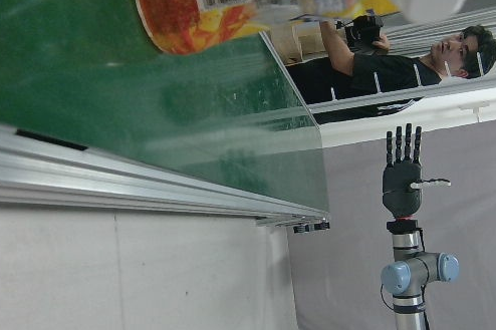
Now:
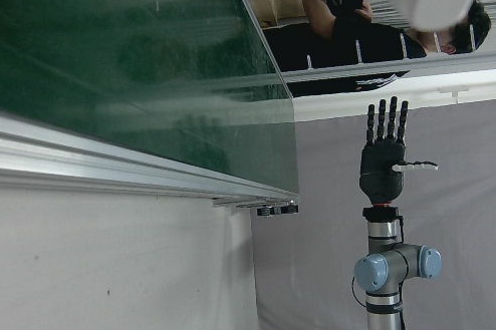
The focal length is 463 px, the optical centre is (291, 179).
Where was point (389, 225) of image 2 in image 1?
[410, 236]
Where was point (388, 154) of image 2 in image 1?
[406, 174]
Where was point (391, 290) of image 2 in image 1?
[414, 292]
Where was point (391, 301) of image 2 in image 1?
[414, 302]
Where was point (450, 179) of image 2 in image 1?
[467, 192]
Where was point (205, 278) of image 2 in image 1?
[253, 287]
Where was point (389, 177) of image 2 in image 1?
[408, 193]
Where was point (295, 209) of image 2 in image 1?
[327, 225]
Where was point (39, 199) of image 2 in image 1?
[143, 222]
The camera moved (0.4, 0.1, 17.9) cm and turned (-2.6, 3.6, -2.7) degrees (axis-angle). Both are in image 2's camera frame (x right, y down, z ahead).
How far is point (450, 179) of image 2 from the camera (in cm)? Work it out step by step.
Same point in image 1: (467, 192)
Lens distortion: small
Without the rotation = (467, 192) rotated by (2.6, -3.6, 2.7) degrees = (434, 178)
Parallax in x = 434 - 450 = -16 px
Pixels from centre = 434 - 291 = 143 px
Depth = (focal length * move right - pixels from centre * move ahead) / parallax = (463 * 0.4 - 143 * 17.9) / (-16) = (185.2 - 2559.7) / (-16) = -2374.5 / (-16) = 148.4 cm
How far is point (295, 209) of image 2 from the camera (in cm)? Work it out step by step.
Same point in image 1: (327, 225)
Lens distortion: small
Without the rotation = (327, 225) rotated by (2.6, -3.6, 2.7) degrees = (296, 205)
Parallax in y = 205 - 209 = -4 px, too small to triangulate
Depth: about 130.3 cm
